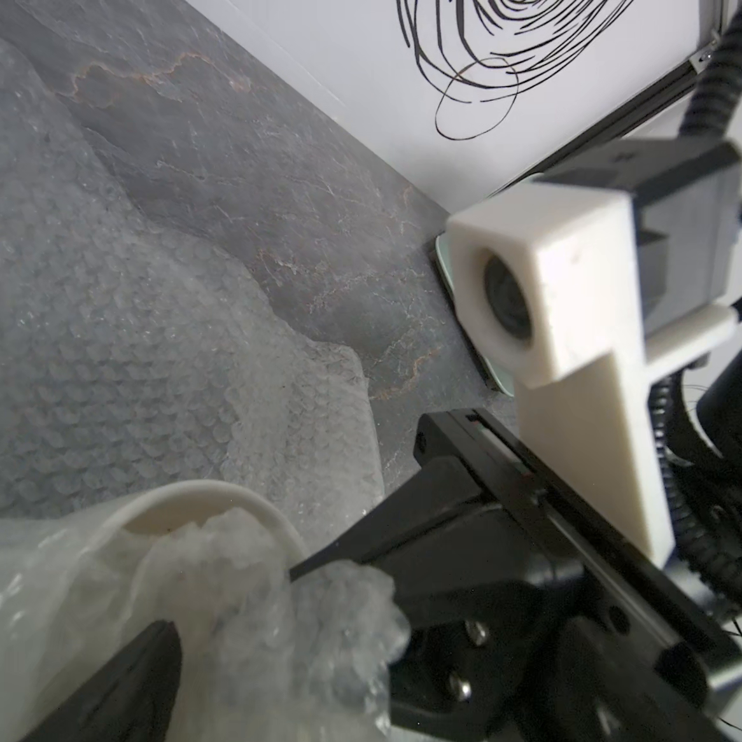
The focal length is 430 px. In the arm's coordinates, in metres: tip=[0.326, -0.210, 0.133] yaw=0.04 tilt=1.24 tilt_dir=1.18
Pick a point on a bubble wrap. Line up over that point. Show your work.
Bubble wrap: at (21, 354)
Where the gripper would land: (113, 647)
Gap right in the picture ~ -0.065 m
Gap up in the picture ~ 0.094 m
Picture right, in the arm's axes = (cos(yaw), sin(yaw)) = (cos(0.04), sin(0.04)) = (0.999, 0.040)
Picture up, in the arm's axes = (-sin(yaw), cos(yaw)) = (-0.040, 0.999)
Move = gap right * picture right + gap up * picture up = -0.065 * (0.999, 0.040) + 0.094 * (-0.040, 0.999) = (-0.069, 0.091) m
Goal = tip + move = (0.326, -0.210) + (-0.069, 0.091) = (0.257, -0.119) m
Length of the move = sqrt((-0.069)**2 + 0.091**2) = 0.114 m
Already lined up (within 0.02 m)? 0.114 >= 0.02, so no
